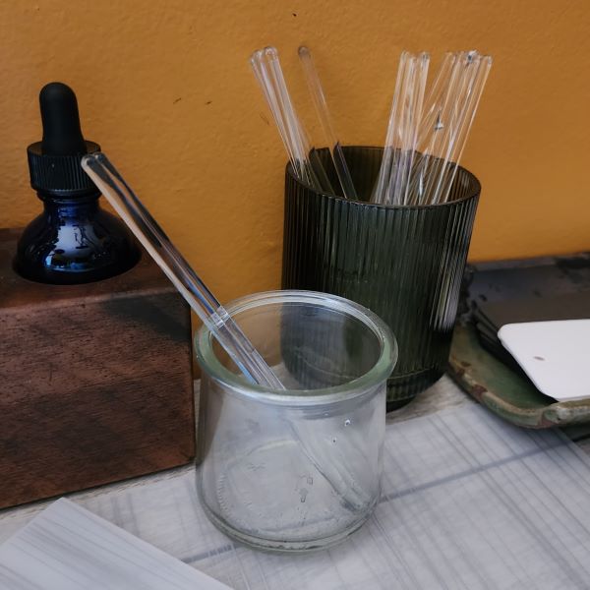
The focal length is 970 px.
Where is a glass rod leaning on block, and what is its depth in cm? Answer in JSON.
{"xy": [217, 321], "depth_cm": 36.9}
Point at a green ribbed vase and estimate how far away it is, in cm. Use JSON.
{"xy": [384, 261], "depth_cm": 39.9}
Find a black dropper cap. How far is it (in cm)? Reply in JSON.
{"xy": [60, 147], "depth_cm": 35.6}
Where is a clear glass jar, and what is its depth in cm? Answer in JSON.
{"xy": [299, 425], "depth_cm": 37.1}
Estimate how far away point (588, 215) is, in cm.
55.6
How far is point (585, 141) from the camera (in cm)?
52.4
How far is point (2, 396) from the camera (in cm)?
35.9
